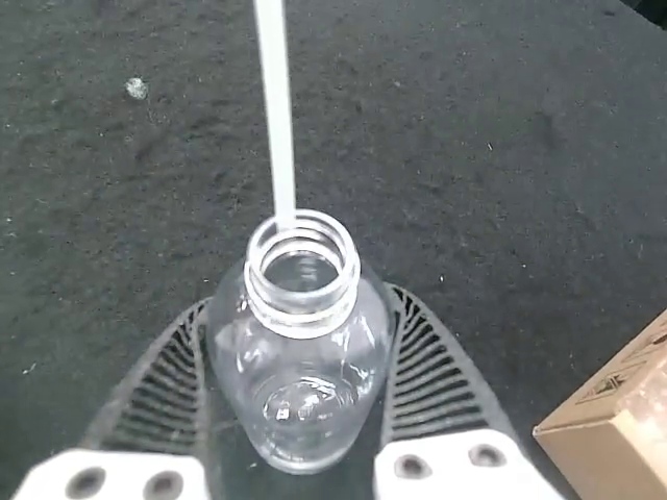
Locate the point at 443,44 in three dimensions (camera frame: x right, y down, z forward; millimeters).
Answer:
(73, -126, 300)

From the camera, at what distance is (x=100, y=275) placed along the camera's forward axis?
20.6cm

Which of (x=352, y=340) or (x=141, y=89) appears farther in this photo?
(x=141, y=89)

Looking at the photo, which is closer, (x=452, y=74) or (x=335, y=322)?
(x=335, y=322)

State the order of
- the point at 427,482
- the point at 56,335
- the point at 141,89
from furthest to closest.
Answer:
1. the point at 141,89
2. the point at 56,335
3. the point at 427,482

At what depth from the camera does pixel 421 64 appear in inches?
11.41

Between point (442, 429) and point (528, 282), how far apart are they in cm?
16.6

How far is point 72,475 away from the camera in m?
0.074

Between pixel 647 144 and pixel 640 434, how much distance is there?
0.203 metres

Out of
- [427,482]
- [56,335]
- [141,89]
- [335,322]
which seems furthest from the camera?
[141,89]

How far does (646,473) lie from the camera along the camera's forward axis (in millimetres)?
146

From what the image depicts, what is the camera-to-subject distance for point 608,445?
0.520 ft

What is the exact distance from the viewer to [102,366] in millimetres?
190

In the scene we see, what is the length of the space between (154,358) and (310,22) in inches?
9.85

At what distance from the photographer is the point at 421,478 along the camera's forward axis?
0.252ft

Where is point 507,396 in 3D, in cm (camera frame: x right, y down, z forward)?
(7.8, 6.6, 20.7)

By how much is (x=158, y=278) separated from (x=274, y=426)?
0.374ft

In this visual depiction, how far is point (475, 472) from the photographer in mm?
76

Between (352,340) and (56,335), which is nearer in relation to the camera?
(352,340)

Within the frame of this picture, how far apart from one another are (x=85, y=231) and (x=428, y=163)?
0.174m

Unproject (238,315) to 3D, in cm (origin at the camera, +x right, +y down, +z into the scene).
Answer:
(-2.1, 1.7, 11.2)

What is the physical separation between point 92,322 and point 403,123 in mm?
187

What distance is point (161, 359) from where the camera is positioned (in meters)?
0.104
